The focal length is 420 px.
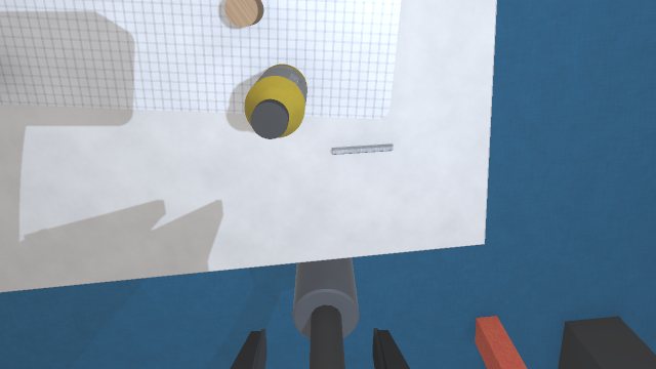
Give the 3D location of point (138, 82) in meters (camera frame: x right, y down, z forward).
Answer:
(-0.206, -0.111, 0.457)

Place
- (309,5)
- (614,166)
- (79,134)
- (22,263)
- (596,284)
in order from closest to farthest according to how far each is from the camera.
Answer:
(309,5), (79,134), (22,263), (614,166), (596,284)

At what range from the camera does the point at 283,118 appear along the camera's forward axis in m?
0.33

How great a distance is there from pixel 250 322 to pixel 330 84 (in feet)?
3.89

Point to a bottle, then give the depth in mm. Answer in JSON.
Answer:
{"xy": [277, 101], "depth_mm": 336}

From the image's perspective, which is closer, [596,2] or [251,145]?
[251,145]

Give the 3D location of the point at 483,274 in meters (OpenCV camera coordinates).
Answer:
(0.517, 0.298, 1.395)

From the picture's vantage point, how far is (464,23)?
44.2cm

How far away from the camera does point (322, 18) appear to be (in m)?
0.43

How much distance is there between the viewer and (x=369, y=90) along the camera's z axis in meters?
0.47

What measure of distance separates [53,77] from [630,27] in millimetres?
1300

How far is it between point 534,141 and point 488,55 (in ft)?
2.86

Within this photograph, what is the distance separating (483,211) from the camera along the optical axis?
0.53 meters

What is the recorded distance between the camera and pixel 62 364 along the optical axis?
1.51 m

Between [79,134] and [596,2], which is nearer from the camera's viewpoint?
[79,134]

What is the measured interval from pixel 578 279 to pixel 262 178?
1332 millimetres

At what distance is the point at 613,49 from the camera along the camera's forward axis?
3.673 ft

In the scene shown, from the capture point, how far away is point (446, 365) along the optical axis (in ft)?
5.09

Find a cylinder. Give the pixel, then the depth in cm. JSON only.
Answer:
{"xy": [244, 11], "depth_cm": 38.9}
